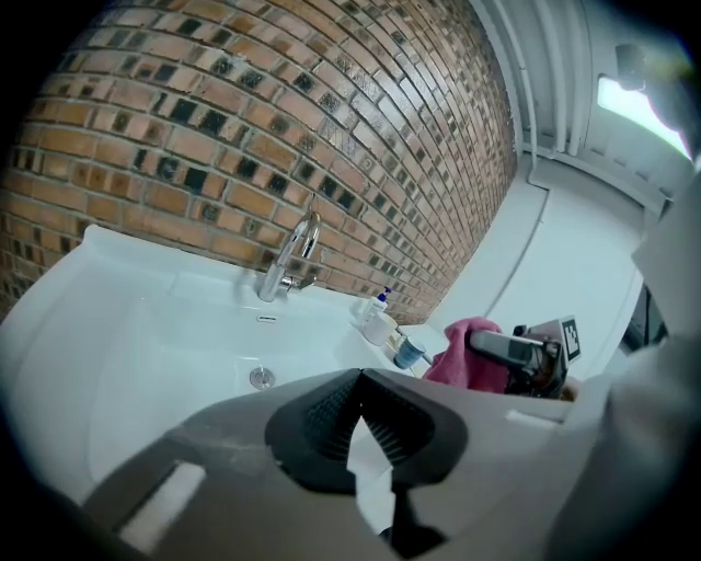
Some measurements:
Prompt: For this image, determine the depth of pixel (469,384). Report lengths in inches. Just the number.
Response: 6.0

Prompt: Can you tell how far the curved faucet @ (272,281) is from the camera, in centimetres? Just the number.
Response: 38.8

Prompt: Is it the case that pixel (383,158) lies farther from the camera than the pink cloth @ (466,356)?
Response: yes

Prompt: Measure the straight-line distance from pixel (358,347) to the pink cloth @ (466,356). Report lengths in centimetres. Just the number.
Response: 40.8

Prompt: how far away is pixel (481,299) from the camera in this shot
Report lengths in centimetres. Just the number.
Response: 109.7

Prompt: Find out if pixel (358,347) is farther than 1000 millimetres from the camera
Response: no

